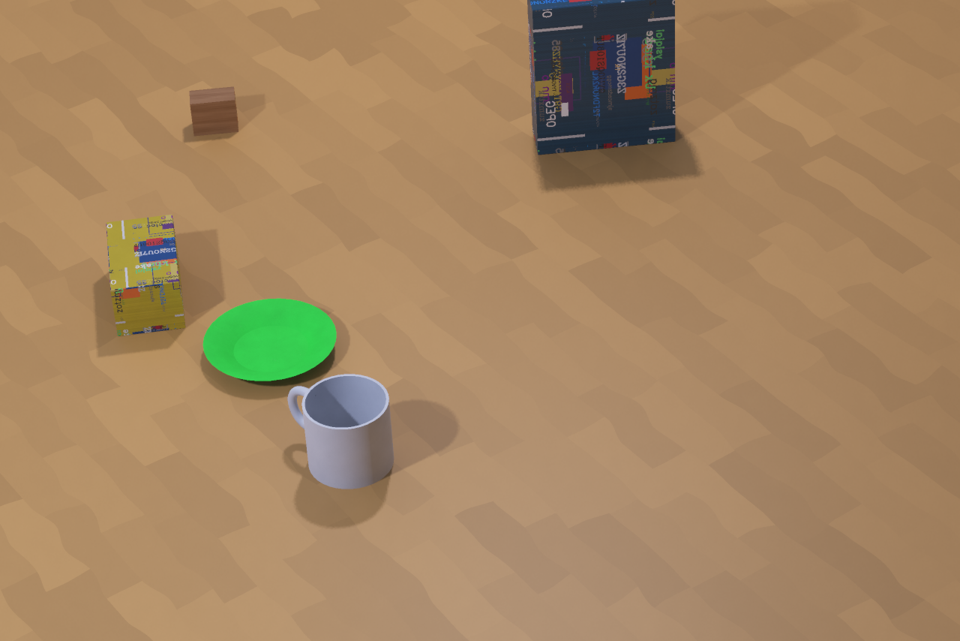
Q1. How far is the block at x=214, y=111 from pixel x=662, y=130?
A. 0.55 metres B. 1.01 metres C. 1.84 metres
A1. A

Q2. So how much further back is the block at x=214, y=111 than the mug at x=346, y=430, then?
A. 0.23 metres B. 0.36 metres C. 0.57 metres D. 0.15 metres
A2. C

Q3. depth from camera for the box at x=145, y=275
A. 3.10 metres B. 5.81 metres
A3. A

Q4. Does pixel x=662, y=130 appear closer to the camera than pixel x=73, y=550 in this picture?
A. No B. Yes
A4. A

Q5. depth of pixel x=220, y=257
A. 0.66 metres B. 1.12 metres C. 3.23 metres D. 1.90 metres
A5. C

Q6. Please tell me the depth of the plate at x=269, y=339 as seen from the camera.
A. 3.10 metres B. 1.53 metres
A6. A

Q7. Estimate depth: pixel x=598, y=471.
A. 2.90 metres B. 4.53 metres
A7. A

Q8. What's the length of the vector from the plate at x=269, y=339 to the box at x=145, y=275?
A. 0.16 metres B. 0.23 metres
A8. A

